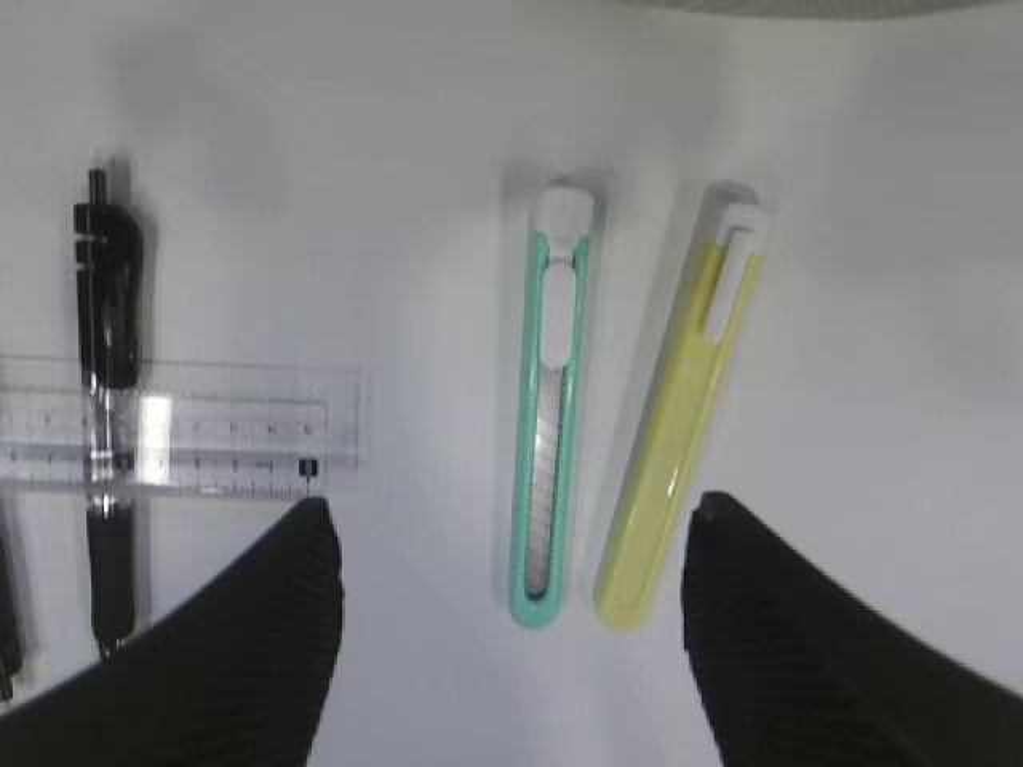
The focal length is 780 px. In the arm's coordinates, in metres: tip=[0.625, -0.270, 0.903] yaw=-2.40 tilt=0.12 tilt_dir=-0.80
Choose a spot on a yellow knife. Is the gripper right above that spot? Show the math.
Yellow knife: at (680, 408)
Going straight down, the gripper lands at: (501, 332)
Error right in the image ≈ 0.050 m
Error up in the image ≈ -0.020 m
Image right, in the arm's axes = (cos(yaw), sin(yaw)) = (cos(-2.40), sin(-2.40)) = (-0.737, -0.675)
Image up, in the arm's axes = (-sin(yaw), cos(yaw)) = (0.675, -0.737)
Move = error right × image right + error up × image up = 0.050 × (-0.737, -0.675) + (-0.020) × (0.675, -0.737) = (-0.050, -0.019) m
New position = tip + move = (0.625, -0.270) + (-0.050, -0.019) = (0.575, -0.289) m
Distance to move = √((-0.050)² + (-0.019)²) = 0.053 m
Lined up (within 0.02 m)? 0.053 ≥ 0.02, so no
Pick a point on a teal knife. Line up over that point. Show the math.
Teal knife: at (547, 408)
Going straight down, the gripper lands at: (501, 332)
Error right in the image ≈ 0.014 m
Error up in the image ≈ -0.022 m
Image right, in the arm's axes = (cos(yaw), sin(yaw)) = (cos(-2.40), sin(-2.40)) = (-0.737, -0.675)
Image up, in the arm's axes = (-sin(yaw), cos(yaw)) = (0.675, -0.737)
Move = error right × image right + error up × image up = 0.014 × (-0.737, -0.675) + (-0.022) × (0.675, -0.737) = (-0.025, 0.007) m
New position = tip + move = (0.625, -0.270) + (-0.025, 0.007) = (0.600, -0.263) m
Distance to move = √((-0.025)² + 0.007²) = 0.026 m
Lined up before the move (within 0.02 m)? 0.026 ≥ 0.02, so no
